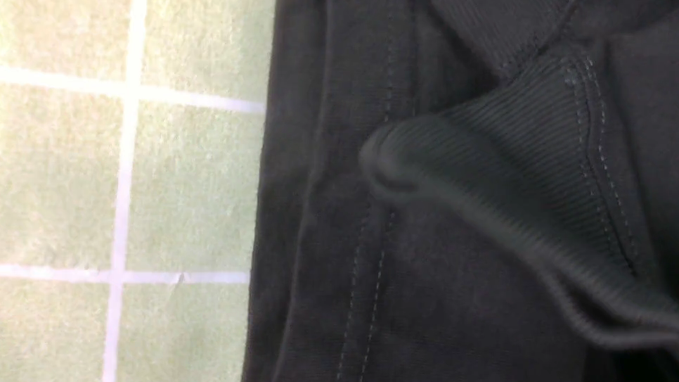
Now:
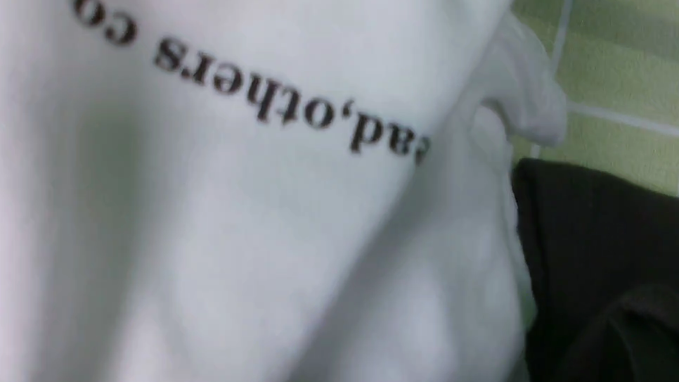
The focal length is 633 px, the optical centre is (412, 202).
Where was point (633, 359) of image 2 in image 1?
on the gripper
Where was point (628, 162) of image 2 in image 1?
out of view
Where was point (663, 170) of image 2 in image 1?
out of view
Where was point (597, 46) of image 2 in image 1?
out of view
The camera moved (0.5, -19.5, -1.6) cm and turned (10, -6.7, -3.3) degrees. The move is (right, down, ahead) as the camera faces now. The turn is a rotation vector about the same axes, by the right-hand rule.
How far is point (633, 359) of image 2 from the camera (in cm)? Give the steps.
In image 1: it moves with the camera, so can't triangulate
Estimated depth ≈ 10.1 cm
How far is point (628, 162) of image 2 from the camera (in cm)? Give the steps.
In image 1: out of view, so can't triangulate
Estimated depth ≈ 18.3 cm
